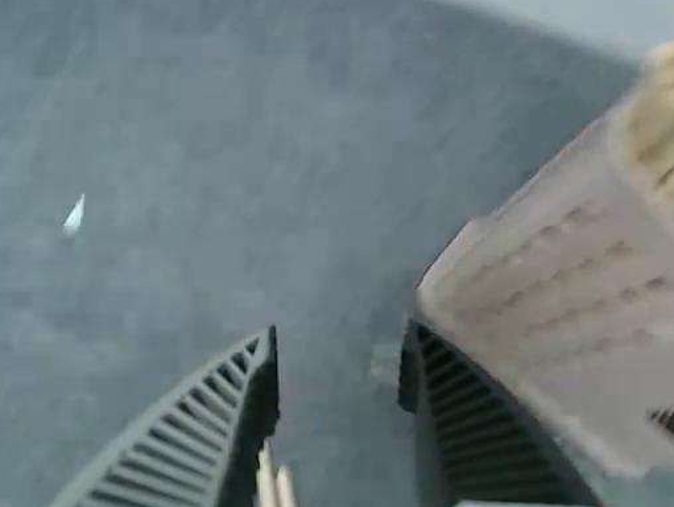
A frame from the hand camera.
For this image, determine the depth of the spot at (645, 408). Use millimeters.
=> Around 246 mm.
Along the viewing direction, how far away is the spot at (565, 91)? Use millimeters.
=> The spot at (565, 91) sits about 381 mm away.
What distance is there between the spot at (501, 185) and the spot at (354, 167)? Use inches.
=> About 3.4 in apart.
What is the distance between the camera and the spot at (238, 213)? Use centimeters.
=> The spot at (238, 213) sits about 30.2 cm away.
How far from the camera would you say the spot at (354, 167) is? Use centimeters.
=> It's roughly 32.6 cm from the lens.
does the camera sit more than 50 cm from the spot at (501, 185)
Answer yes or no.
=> no
